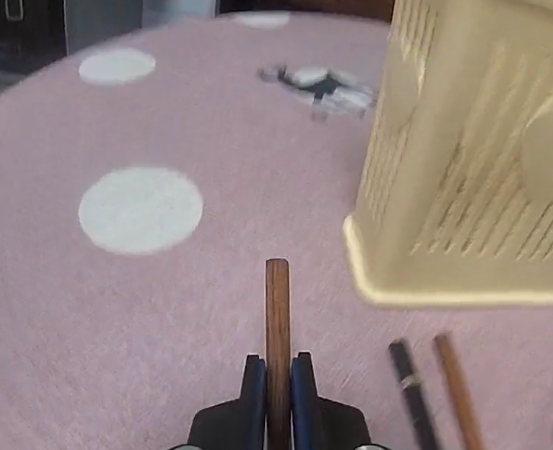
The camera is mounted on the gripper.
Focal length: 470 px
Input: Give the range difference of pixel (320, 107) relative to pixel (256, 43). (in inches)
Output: -3.5 inches
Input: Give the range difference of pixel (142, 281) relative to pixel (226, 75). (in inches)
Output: -6.7 inches
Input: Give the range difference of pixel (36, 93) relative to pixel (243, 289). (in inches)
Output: 4.8 inches
